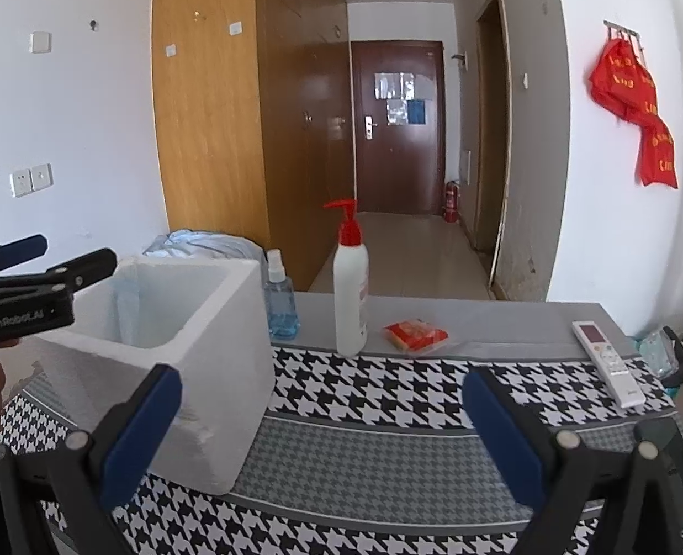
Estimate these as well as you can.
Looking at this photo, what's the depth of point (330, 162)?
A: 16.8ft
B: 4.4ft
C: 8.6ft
C

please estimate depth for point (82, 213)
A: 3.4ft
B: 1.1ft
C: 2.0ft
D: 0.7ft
A

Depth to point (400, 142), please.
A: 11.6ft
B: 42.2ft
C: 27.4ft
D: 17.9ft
A

